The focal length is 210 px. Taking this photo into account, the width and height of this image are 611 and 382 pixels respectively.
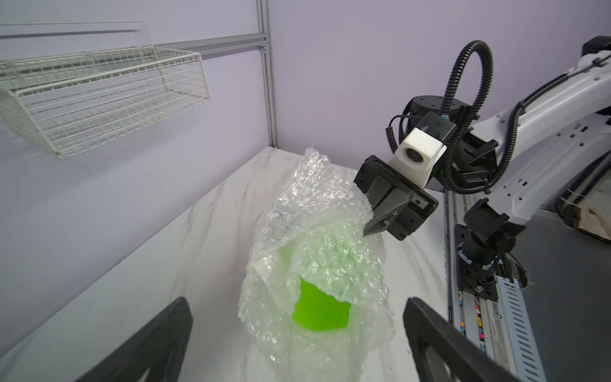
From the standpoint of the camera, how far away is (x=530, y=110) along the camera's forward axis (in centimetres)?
31.3

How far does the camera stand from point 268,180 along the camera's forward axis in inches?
30.85

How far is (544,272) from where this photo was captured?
20.42 inches

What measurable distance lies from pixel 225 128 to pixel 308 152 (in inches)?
24.55

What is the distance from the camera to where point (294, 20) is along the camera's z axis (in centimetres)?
69.6

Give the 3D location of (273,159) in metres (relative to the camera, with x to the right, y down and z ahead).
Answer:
(-0.119, -0.112, 0.903)

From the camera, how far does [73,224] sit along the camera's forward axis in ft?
1.43

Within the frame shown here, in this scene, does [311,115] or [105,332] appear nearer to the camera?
[105,332]

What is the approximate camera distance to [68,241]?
17.14 inches

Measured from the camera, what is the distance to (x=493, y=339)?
408 millimetres

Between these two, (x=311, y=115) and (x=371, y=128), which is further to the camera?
(x=311, y=115)

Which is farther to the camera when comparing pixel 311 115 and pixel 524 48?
pixel 311 115

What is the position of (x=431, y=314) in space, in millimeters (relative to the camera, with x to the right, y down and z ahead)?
(49, 44, 81)

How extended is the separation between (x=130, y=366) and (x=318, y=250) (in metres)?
0.10

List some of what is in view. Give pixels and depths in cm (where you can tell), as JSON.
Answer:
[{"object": "bubble wrap", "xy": [314, 205], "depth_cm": 15.1}, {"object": "wine glass", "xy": [320, 310]}]

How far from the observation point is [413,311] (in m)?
0.09

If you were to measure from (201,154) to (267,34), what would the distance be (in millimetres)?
457

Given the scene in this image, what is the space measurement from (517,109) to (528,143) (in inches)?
2.00
